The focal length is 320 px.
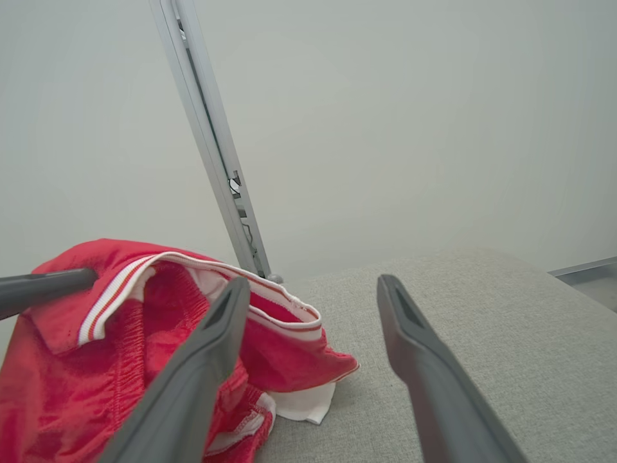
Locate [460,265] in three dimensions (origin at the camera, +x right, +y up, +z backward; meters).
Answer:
(0.202, -0.046, -0.415)

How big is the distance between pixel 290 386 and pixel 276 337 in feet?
0.178

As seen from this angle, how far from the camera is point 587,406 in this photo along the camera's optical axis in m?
0.198

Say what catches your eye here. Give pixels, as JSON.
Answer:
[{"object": "garment", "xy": [64, 386]}]

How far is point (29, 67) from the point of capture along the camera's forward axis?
58.8 cm

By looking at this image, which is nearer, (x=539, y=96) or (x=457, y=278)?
(x=457, y=278)

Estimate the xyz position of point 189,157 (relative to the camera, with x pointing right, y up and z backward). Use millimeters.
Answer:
(-246, 153, -667)

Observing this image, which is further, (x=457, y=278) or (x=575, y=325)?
(x=457, y=278)

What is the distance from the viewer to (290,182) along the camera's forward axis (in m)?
0.708

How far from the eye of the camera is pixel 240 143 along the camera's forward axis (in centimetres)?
67.6

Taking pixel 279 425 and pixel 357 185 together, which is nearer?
pixel 279 425

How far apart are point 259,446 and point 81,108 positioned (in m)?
0.694

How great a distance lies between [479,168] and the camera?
2.384 feet

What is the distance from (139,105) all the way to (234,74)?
195 mm

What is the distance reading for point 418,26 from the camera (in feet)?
2.078

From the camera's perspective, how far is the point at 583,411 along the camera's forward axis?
0.638ft

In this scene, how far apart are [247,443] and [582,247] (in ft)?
3.219

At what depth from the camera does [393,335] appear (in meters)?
0.086
